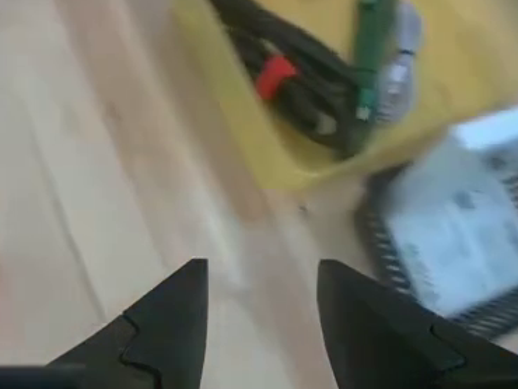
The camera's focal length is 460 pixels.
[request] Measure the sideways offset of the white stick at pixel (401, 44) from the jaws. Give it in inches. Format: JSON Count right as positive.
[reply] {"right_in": 5.0}
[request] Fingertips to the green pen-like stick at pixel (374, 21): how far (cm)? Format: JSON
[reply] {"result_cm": 30.8}
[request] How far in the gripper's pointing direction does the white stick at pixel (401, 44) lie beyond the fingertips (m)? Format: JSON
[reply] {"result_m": 0.271}
